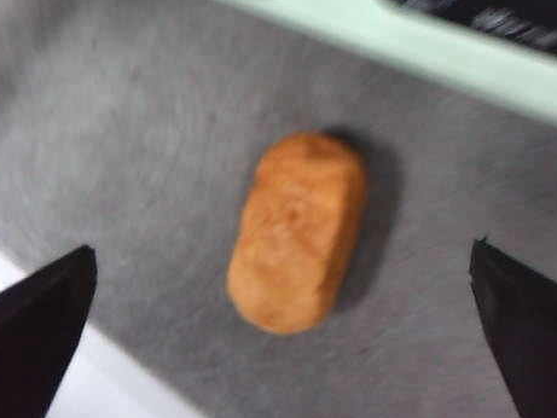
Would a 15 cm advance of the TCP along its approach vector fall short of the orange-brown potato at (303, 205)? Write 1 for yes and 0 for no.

0

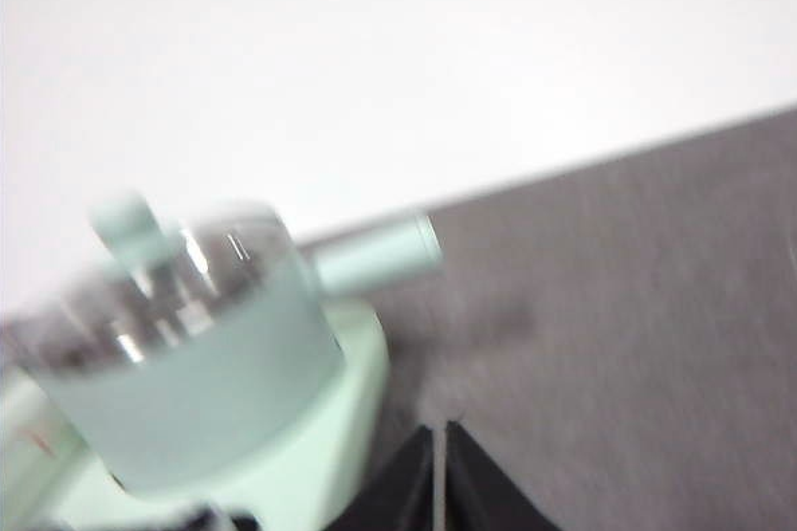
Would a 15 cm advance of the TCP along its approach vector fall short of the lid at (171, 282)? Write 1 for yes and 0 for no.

1

